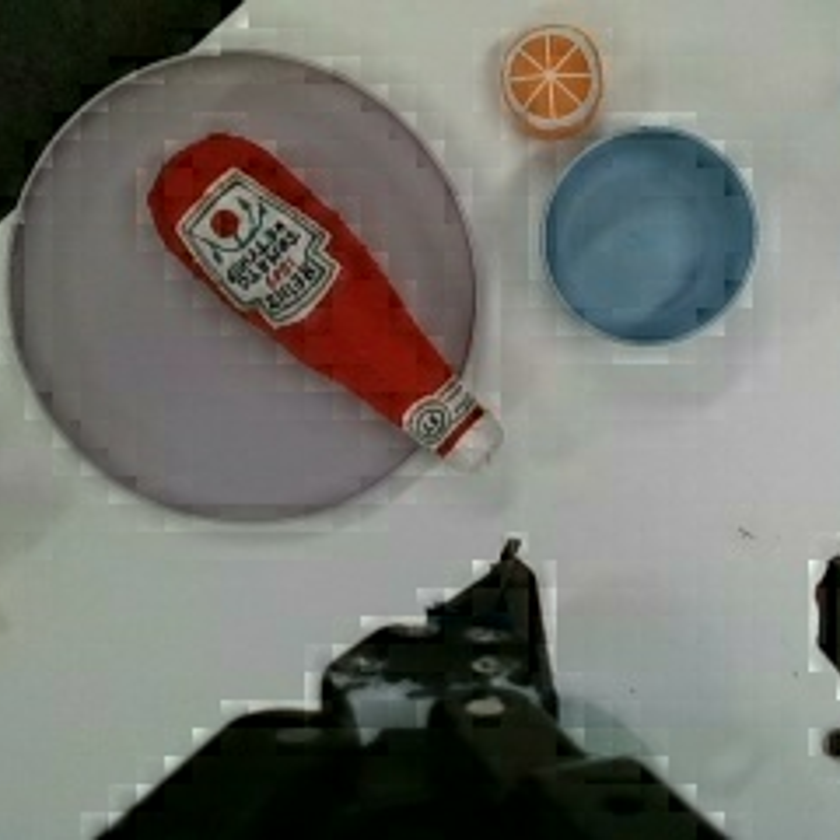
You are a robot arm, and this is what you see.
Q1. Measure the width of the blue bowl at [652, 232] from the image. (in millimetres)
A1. I'd say 108 millimetres.

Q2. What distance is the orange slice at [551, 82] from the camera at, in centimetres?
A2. Around 56.8 centimetres.

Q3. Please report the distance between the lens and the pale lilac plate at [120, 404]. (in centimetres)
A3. Looks like 58.4 centimetres.

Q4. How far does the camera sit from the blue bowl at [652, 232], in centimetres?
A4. Approximately 57.8 centimetres.

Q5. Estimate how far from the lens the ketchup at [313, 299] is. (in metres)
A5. 0.531 metres or so.

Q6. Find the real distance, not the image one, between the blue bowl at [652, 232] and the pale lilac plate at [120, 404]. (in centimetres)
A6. The distance is about 30.1 centimetres.

